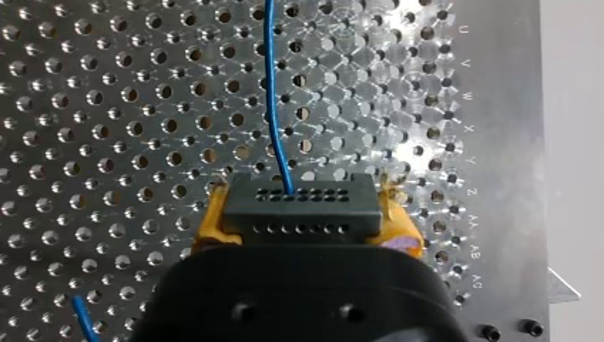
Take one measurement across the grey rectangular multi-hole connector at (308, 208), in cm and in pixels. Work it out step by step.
Actual span ≈ 4.0 cm
Edges: (225, 208), (379, 208)
Apparent span = 379 - 225 = 154 px
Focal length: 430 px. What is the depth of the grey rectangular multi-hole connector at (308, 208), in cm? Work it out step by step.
Depth = focal length * actual span / apparent span = 430 * 4.0 / 154 = 11.2 cm
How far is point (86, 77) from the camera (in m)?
0.249
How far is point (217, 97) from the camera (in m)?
0.256
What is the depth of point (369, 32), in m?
0.257
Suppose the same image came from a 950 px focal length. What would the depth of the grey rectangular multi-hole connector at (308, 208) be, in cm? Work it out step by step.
Depth = focal length * actual span / apparent span = 950 * 4.0 / 154 = 24.7 cm
